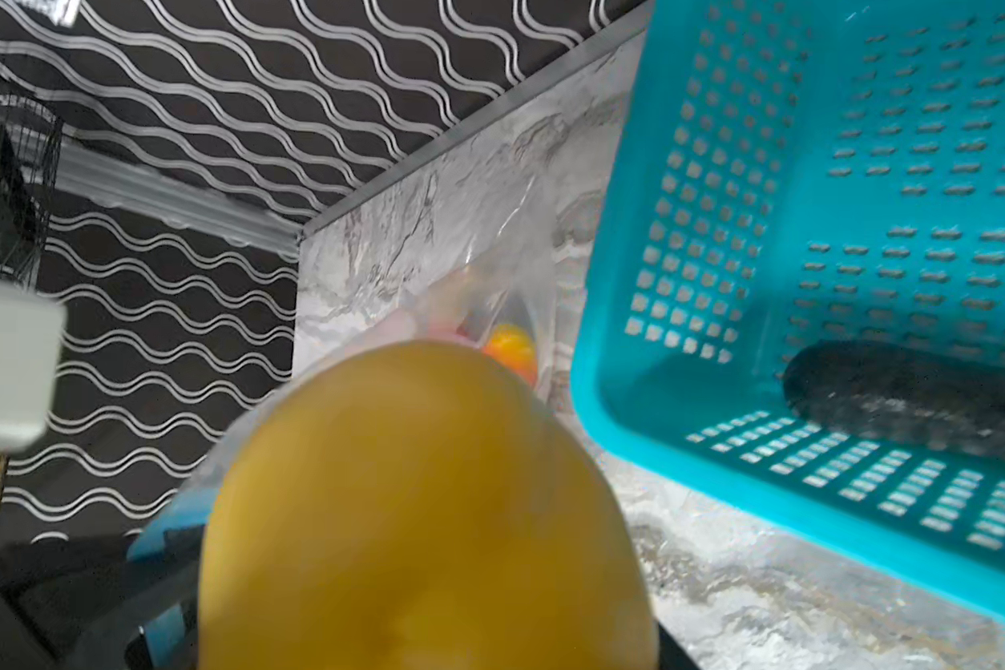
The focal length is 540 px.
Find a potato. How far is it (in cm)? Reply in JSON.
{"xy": [416, 581], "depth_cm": 6.4}
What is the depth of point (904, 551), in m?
0.153
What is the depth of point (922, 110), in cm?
24.8
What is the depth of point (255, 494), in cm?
7.2
